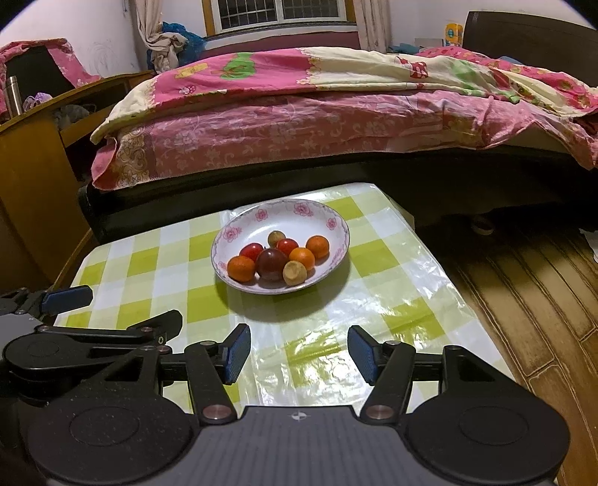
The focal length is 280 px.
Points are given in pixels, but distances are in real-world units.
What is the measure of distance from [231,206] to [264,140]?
0.131 m

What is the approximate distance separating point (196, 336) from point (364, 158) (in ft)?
1.298

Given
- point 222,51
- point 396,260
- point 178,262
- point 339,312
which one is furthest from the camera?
point 222,51

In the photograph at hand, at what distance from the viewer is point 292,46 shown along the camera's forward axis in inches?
79.47

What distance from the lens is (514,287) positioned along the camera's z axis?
2.005 feet

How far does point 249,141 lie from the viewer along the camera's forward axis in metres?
0.419

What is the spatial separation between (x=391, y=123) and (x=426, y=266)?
26.8 cm

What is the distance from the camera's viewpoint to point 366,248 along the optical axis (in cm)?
37.4

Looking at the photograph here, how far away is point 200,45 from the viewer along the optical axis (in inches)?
72.17

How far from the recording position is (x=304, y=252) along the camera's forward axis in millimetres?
331

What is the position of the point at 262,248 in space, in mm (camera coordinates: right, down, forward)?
(-53, -20, 353)

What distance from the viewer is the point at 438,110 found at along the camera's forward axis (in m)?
0.417

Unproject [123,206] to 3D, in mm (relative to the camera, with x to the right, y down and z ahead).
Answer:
(-343, -110, 441)

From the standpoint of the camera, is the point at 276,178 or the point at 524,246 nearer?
the point at 276,178

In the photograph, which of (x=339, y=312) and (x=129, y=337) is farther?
(x=339, y=312)

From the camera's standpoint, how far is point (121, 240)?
17.27 inches

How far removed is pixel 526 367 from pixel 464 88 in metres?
0.661

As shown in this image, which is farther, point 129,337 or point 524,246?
point 524,246

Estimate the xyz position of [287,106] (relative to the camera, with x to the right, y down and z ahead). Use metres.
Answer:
(-0.027, -0.265, 0.413)

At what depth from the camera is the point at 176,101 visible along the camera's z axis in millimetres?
385

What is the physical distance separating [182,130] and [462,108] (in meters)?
0.533

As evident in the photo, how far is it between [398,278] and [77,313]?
0.476m

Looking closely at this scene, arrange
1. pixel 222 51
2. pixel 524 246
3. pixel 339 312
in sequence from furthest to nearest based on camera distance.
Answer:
pixel 222 51, pixel 524 246, pixel 339 312
